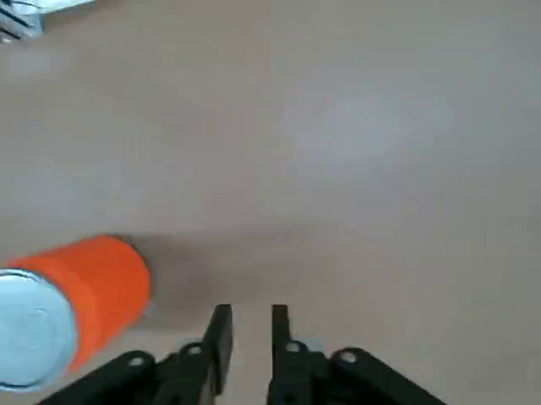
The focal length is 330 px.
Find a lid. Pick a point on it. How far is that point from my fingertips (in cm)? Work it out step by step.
Where the fingertips would meet: pixel (253, 318), depth ≈ 15.6 cm
Lid: pixel (38, 328), depth ≈ 40.8 cm
Forward = object depth - fingertip depth = 40.8 - 15.6 = 25.2 cm
Right of the fingertips ≈ -28.5 cm
Down from the fingertips ≈ 10.3 cm
Total distance = sqrt(forward^2 + right^2 + down^2) = sqrt(25.2^2 + (-28.5)^2 + 10.3^2) = 39.4 cm
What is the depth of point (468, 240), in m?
0.556
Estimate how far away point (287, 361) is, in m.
0.100
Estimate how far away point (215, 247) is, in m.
0.595
